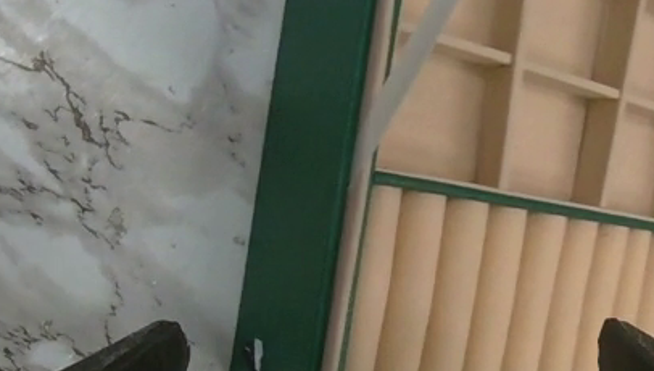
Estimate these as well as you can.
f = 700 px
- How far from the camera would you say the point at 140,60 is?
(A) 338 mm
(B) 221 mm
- B
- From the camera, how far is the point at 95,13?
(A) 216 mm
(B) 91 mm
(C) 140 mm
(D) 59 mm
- A
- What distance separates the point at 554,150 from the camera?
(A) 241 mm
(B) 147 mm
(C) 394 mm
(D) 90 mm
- A
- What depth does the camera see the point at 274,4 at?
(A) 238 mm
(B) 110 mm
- A
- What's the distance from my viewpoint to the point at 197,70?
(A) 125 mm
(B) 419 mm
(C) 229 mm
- C
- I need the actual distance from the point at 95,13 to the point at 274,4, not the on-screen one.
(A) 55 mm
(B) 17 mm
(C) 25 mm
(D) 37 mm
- A
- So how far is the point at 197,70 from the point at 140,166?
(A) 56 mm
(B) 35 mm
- B
